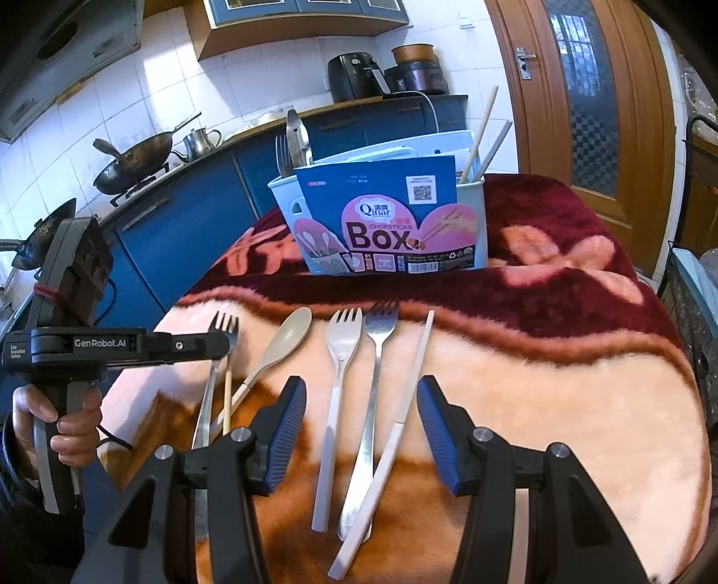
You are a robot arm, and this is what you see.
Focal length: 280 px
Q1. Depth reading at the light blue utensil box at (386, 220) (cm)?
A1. That's 20.2 cm.

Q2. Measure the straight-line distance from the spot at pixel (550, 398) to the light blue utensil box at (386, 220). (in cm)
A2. 16.7 cm

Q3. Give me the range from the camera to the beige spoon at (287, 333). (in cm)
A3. About 21.4 cm from the camera.

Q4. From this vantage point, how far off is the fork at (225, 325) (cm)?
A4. About 21.0 cm from the camera.

